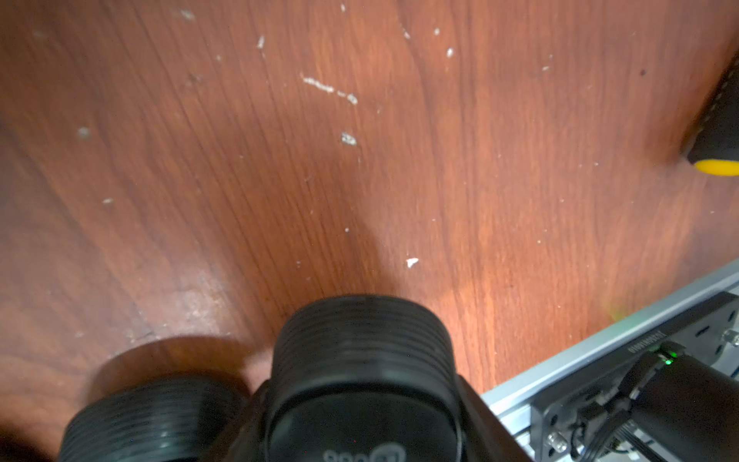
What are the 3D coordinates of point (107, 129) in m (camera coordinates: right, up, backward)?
(-0.073, 0.029, -0.074)

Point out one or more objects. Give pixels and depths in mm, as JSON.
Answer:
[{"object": "table", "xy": [399, 160], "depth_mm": 101}]

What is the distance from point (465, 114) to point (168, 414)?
145mm

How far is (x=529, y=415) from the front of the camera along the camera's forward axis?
187 mm

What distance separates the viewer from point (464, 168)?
111 mm

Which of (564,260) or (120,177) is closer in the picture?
(120,177)

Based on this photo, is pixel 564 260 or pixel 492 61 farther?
pixel 564 260

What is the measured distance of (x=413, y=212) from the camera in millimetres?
110

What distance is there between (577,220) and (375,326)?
0.449 ft

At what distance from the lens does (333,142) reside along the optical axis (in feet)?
0.303

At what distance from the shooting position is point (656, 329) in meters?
0.188

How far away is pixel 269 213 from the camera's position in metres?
0.093

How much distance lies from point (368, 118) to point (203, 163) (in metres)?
0.057

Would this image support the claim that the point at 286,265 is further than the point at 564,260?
No

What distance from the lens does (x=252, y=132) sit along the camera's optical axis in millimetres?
84

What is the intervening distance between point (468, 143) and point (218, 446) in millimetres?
124

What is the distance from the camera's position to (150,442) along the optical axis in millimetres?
78

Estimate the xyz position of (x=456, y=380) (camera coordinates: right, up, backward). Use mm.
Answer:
(29, -42, -82)
